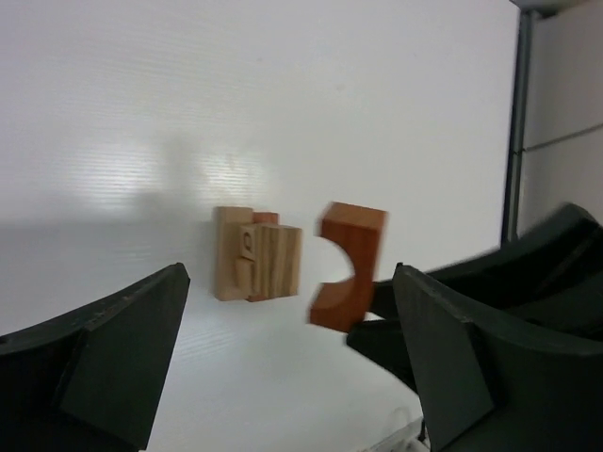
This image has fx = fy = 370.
* **closer to viewer the spot at [419, 56] vs the arch block located at [364, 257]:** arch block located at [364, 257]
* **closer to viewer the tower located at [257, 251] vs the spot at [317, 31]:** tower located at [257, 251]
* **closer to viewer the spot at [386, 433] vs the spot at [265, 202]:** spot at [265, 202]
* **closer to viewer the spot at [557, 335] vs the spot at [397, 97]:** spot at [557, 335]
* **depth to the spot at [177, 249] (centimetres):** 33.0
* **dist the tower located at [257, 251] to the spot at [397, 97] (centimetres):** 29.9
